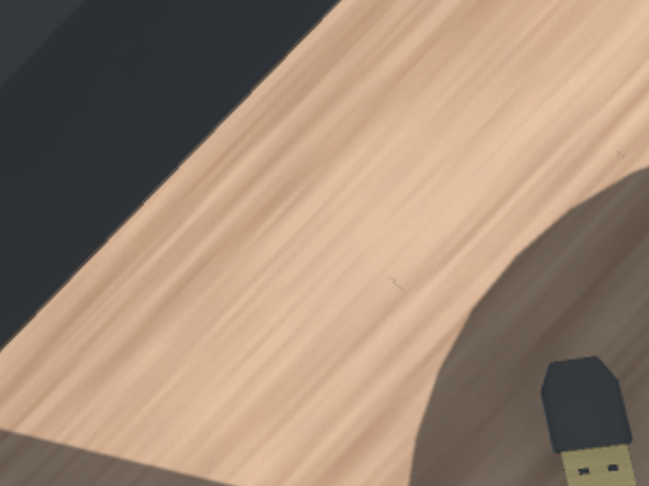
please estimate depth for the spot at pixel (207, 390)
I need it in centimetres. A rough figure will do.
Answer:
From where the picture was taken, the spot at pixel (207, 390) is about 26 centimeters away.
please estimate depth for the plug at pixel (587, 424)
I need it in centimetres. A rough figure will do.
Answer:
From where the picture was taken, the plug at pixel (587, 424) is about 23 centimeters away.
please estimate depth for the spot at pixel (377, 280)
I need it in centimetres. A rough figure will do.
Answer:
From where the picture was taken, the spot at pixel (377, 280) is about 26 centimeters away.
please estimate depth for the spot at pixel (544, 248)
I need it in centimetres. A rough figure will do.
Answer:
From where the picture was taken, the spot at pixel (544, 248) is about 25 centimeters away.
